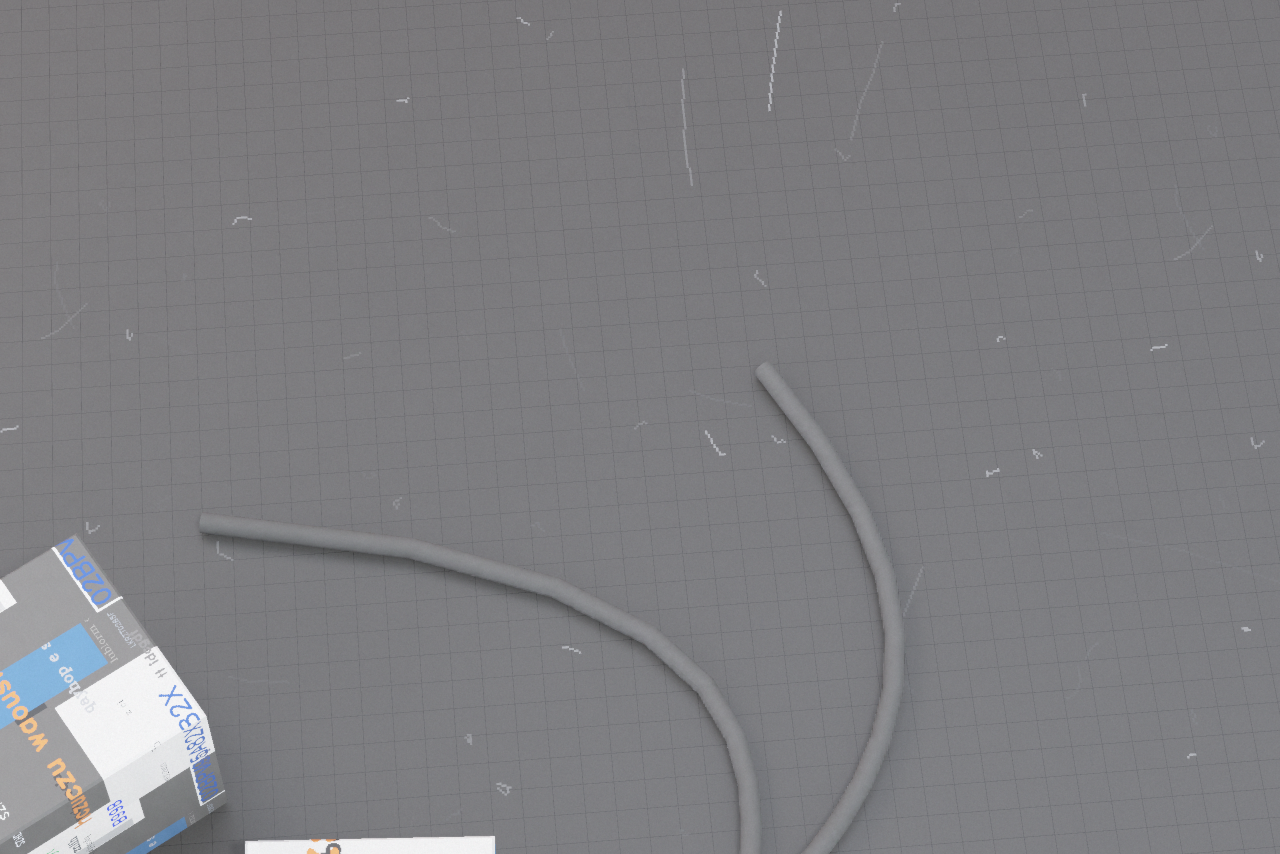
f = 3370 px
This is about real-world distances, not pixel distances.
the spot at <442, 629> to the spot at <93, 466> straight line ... 12.3 centimetres.
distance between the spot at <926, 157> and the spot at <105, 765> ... 35.1 centimetres.
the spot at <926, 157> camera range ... 111.2 centimetres.
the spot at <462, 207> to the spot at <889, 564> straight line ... 18.8 centimetres.
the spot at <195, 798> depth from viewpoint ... 98.4 centimetres.
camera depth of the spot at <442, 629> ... 102.9 centimetres.
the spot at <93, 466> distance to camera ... 105.3 centimetres.
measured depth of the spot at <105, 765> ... 93.5 centimetres.
